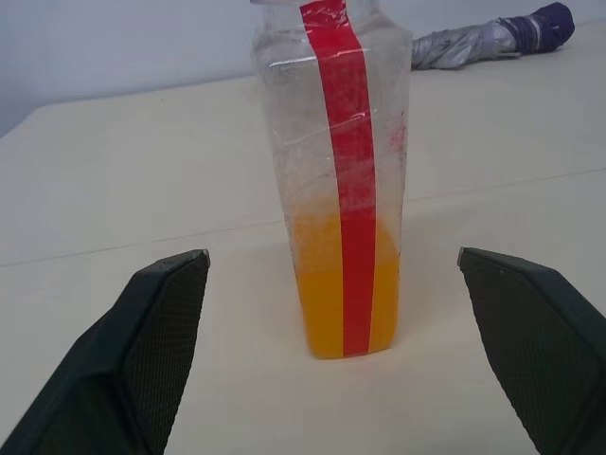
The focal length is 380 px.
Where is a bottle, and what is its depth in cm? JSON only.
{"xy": [331, 59], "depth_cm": 10.7}
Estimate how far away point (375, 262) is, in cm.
14.3
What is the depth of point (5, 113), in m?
0.513
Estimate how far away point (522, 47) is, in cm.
45.5
